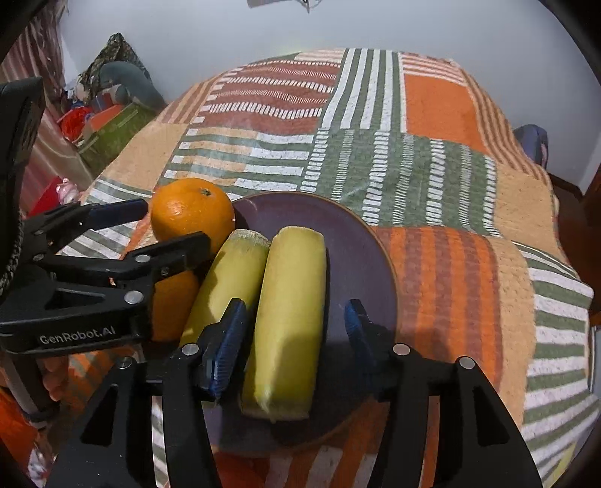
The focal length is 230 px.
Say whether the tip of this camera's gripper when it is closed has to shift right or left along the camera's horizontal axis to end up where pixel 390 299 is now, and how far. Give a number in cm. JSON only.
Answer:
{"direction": "right", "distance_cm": 5.2}

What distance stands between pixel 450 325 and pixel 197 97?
0.44m

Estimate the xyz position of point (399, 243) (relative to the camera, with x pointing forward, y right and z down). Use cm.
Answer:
(16.0, 7.8, -0.4)

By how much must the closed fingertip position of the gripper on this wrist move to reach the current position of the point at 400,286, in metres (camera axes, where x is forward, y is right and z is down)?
(0.011, 0.069, -0.012)

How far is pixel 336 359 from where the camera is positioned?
11.5cm

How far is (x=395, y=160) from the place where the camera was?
209 millimetres

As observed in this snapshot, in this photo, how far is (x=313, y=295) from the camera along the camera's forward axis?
0.404ft

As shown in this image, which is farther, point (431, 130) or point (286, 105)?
point (286, 105)

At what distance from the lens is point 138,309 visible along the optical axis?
6.8cm

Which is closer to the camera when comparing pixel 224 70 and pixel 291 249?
pixel 291 249

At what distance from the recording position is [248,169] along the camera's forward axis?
266mm

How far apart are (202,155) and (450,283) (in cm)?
30.4

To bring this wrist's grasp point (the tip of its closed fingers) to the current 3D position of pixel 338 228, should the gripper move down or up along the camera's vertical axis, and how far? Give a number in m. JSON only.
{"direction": "up", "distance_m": 0.050}

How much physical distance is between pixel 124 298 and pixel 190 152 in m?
0.27

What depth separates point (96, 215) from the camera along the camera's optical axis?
0.403 ft

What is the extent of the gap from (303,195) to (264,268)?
0.228 feet

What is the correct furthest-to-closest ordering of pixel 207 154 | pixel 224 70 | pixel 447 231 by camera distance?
pixel 224 70 > pixel 207 154 > pixel 447 231

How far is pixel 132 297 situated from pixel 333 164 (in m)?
0.22

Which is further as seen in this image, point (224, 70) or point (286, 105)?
point (224, 70)

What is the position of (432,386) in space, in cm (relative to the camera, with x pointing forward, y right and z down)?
(6.0, 4.9, 4.8)

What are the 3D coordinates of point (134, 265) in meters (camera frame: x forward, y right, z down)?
(0.081, -0.067, 0.007)

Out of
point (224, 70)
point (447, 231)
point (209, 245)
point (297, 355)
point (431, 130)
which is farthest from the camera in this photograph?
point (224, 70)

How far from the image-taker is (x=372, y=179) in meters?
0.21

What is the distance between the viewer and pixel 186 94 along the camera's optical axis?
1.028 ft

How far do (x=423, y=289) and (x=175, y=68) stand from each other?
149.5cm

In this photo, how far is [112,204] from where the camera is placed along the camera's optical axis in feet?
0.45

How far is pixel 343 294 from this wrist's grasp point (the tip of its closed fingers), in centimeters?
3.0
